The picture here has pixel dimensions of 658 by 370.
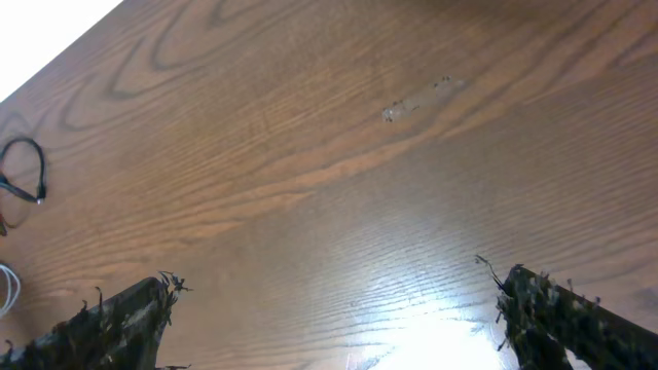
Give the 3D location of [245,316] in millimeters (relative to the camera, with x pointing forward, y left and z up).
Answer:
(413, 101, -164)

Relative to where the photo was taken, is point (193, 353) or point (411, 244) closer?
point (411, 244)

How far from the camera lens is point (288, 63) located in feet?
1.233

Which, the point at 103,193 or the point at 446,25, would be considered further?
the point at 103,193

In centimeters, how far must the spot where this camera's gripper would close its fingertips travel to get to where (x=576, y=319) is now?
5.8

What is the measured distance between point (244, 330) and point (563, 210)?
1.218ft

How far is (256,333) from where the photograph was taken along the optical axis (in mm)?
408

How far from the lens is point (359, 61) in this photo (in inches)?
13.71

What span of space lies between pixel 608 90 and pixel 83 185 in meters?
0.649

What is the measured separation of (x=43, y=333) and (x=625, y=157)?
2.682 feet

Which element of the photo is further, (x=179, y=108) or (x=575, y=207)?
(x=179, y=108)

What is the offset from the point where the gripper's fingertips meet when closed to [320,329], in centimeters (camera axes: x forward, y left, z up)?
(28.4, 0.7, -13.1)

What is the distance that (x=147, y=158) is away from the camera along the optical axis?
455 mm

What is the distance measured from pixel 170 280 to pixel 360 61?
0.373 m

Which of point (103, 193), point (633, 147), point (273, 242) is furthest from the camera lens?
point (103, 193)

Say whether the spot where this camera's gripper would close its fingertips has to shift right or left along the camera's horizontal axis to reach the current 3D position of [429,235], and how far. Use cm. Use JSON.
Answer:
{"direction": "right", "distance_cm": 10.3}

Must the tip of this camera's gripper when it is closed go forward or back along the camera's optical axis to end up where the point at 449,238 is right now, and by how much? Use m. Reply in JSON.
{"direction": "forward", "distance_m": 0.231}

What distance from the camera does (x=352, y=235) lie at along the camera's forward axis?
0.360 meters

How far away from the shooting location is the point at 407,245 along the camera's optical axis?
0.340 metres

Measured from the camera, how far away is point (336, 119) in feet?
1.180

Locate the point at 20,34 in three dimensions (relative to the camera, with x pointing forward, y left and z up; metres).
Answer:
(0.450, 0.416, 0.202)

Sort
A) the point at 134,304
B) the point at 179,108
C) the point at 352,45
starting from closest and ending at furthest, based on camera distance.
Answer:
the point at 134,304 < the point at 352,45 < the point at 179,108

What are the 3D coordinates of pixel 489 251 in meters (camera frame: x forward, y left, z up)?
(0.314, -0.155, -0.064)

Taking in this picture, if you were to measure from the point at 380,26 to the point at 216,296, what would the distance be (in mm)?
373

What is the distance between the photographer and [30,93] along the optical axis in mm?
535

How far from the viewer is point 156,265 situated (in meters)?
0.458

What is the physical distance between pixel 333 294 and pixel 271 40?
29.6cm
